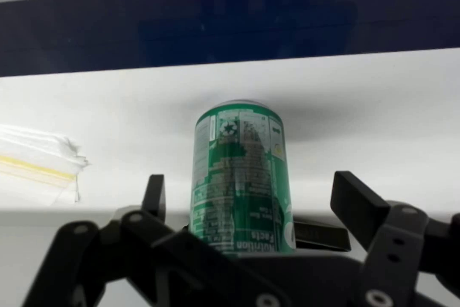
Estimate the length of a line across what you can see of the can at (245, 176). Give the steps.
Real size ≈ 5.4 cm
Endpoints: (192, 179), (288, 175)
Apparent size = sqrt((288 - 192)^2 + (179 - 175)^2) = 96 px
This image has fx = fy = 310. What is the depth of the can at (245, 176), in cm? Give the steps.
Depth = focal length * real size / apparent size = 310 * 5.4 / 96 = 17.4 cm
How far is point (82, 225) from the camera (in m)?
0.109
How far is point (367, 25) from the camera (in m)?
0.162
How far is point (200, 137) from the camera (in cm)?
19.1
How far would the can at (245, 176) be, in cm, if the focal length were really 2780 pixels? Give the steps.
Depth = focal length * real size / apparent size = 2780 * 5.4 / 96 = 156.4 cm
